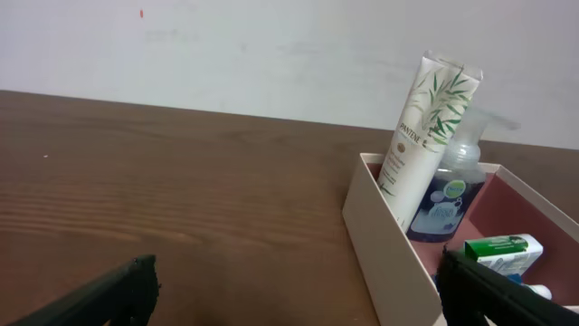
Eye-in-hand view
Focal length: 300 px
What is the remaining forward travel for the fingers to reach the white tube at <445, 84>? No need to be exact.
~18 centimeters
Is the white tube at <445, 84> positioned to the left or right of the gripper in this frame?
right
wrist view, fingers at the white tube at <445, 84>, up or down?
up
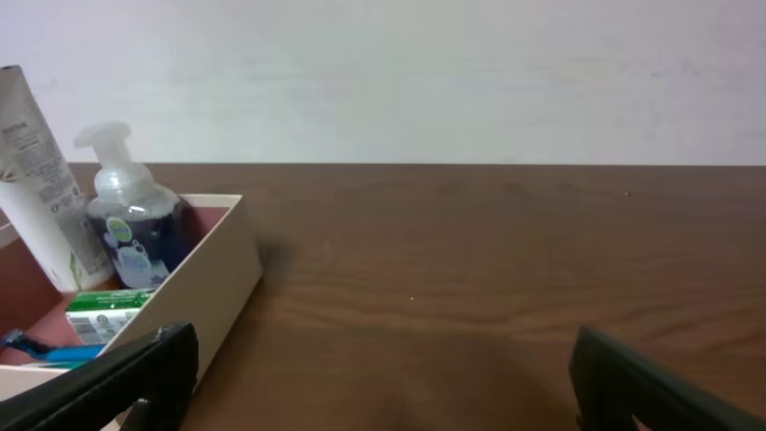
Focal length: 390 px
What is the remaining forward travel for the fingers to reach the white tube? No need to be exact.
~21 centimeters
Is the white tube positioned to the left or right of the gripper in this frame?
left
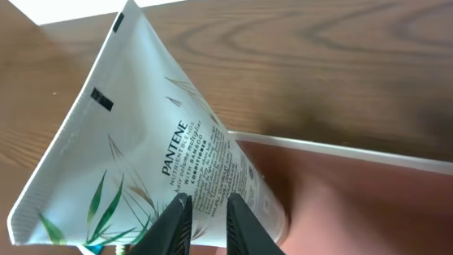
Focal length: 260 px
Is the white tube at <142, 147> positioned to the left or right of the gripper in this frame?
left
